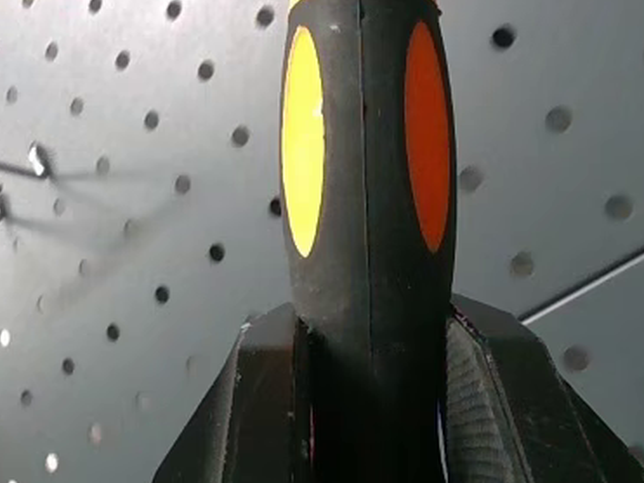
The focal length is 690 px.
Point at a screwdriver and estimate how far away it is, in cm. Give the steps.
Position in the image: (368, 127)
Opposite edges: (297, 312), (448, 304)
Size in pixels = √((448 − 297)² + (312 − 304)²) = 151 px
Real size ≈ 1.9 cm
Depth = focal length × real size ÷ size in pixels = 690 × 1.9 ÷ 151 = 8.7 cm
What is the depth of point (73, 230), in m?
0.234
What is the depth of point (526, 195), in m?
0.165
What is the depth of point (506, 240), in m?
0.167
